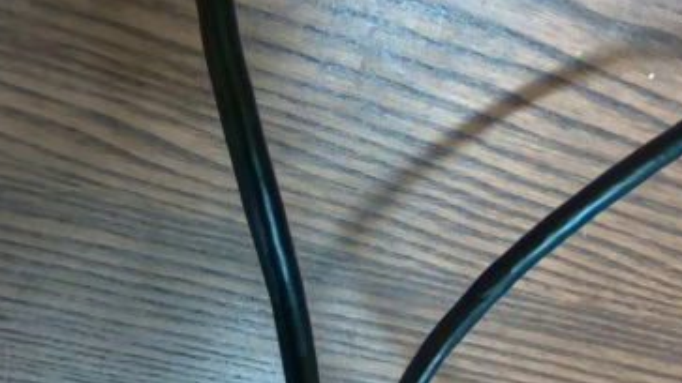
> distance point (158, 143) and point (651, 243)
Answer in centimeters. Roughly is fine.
12cm
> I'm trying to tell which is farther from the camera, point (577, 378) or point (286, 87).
Point (577, 378)
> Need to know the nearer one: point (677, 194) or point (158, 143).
Point (158, 143)
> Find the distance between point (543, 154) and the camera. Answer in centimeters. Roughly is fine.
15cm
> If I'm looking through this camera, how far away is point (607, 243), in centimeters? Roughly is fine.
15cm
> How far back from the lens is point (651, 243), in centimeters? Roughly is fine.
16cm
